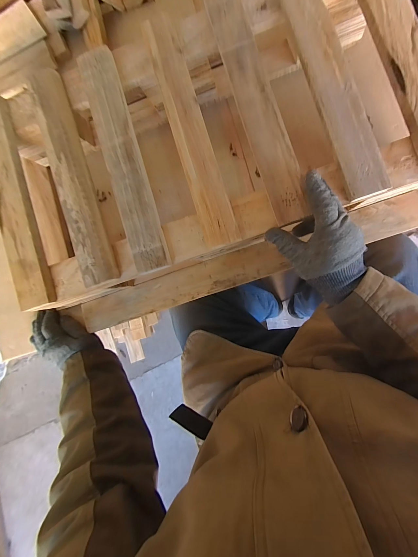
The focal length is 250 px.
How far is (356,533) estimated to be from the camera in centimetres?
15.0

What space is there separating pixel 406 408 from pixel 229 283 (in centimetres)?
29.3

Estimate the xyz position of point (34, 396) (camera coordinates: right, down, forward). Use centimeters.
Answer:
(-80.5, 54.1, 133.2)

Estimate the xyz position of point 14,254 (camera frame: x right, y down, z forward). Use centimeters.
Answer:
(-28.3, -4.1, 40.3)

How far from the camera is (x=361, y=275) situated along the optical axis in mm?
286

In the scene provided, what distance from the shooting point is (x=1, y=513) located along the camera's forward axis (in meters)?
1.33

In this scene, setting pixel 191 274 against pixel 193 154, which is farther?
pixel 191 274

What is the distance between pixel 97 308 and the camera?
20.11 inches

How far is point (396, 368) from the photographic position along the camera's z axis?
28.2cm

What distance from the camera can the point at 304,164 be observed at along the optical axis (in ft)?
1.39

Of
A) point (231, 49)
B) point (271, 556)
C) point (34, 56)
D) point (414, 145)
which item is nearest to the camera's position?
point (271, 556)

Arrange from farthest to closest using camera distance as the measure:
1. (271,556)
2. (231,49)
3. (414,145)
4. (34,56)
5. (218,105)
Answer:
(34,56) > (218,105) > (231,49) > (414,145) > (271,556)

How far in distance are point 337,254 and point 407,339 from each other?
4.97 inches

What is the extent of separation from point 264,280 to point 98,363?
692mm

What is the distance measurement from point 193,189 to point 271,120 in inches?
5.50

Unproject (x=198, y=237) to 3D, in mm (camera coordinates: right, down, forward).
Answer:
(-11, -63, 354)

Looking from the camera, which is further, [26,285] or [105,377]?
[105,377]

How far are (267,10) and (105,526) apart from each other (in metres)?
0.66

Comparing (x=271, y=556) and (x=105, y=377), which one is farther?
(x=105, y=377)

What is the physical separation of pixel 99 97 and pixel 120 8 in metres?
0.32

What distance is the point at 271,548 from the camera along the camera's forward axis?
15.7 cm

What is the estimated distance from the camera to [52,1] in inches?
18.85

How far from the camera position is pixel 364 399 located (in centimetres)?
22.7
